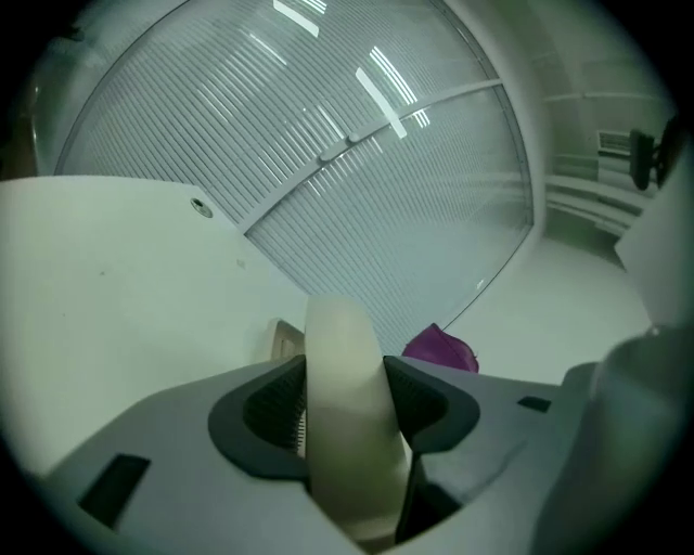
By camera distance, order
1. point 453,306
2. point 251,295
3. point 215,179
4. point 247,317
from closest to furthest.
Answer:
point 247,317, point 251,295, point 215,179, point 453,306

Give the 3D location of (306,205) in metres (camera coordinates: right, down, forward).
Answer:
(-0.134, -0.222, 0.475)

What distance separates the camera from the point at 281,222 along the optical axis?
0.474m

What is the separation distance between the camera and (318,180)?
1.489ft

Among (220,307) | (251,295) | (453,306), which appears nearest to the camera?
(220,307)

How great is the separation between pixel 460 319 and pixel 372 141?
103.0 centimetres

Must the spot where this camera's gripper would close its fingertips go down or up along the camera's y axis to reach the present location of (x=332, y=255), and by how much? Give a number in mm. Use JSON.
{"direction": "up", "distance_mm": 129}

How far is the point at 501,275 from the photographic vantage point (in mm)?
865

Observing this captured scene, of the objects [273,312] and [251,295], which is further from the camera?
[273,312]

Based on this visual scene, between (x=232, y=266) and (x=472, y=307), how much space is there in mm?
1183

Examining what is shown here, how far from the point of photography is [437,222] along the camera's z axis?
2.051 ft

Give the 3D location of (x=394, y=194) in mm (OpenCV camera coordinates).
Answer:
(157, -292, 533)

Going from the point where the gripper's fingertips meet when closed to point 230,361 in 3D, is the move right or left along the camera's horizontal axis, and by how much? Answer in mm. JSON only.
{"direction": "left", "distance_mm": 142}

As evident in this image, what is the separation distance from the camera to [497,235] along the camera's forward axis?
773 mm

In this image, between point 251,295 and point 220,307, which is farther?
point 251,295

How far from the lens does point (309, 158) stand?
0.418m

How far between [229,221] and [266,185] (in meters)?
0.151

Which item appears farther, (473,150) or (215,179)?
(473,150)

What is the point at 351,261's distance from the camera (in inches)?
23.25

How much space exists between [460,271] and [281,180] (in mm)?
901

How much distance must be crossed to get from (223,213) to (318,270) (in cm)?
35.6

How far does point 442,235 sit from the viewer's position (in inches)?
25.89

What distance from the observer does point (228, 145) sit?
33.3 centimetres

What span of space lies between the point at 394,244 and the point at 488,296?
785 mm

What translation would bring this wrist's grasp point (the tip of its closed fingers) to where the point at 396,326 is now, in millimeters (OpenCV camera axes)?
(227, 198, 679)

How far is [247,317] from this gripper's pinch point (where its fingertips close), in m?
0.210

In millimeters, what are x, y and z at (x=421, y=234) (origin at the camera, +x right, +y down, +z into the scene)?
(292, -173, 626)
